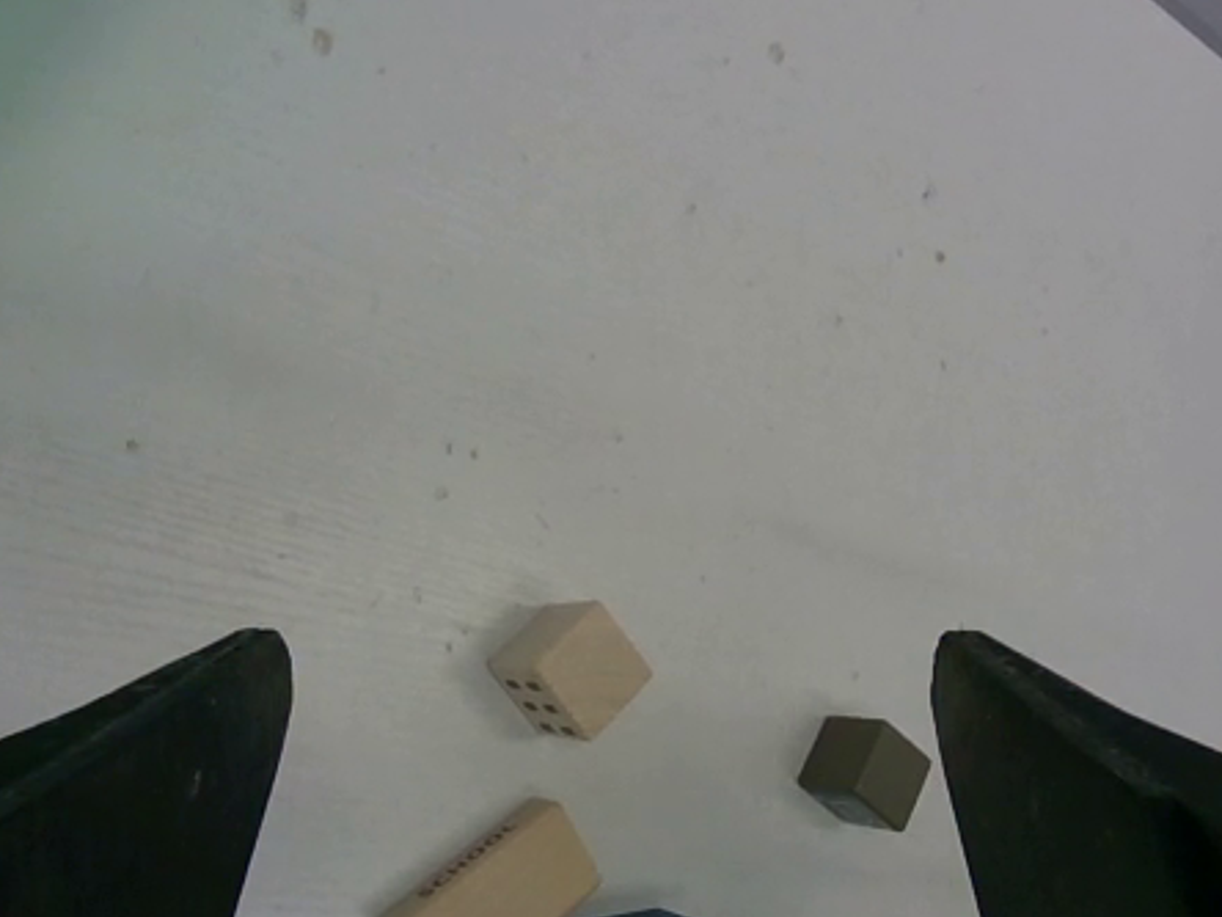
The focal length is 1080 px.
I'm about to grab the dark grey cube @ (865, 769). How wide is it? No need to be exact.
Answer: Maybe 4 centimeters.
Tell me the width of the tan cube @ (571, 670) in the real world. No need to be exact.
Answer: Best guess: 4 centimeters.
Report the point-to-point distance between the tan cube @ (571, 670) and the dark grey cube @ (865, 769). No need to be exact.
Answer: 12 centimeters
The long tan block @ (521, 877) or the dark grey cube @ (865, 769): which one is farther away from the camera?
Answer: The dark grey cube is further away.
How far is the tan cube @ (571, 670) from me, looking through this camera? No need to be exact.
Answer: 30 centimeters, roughly.
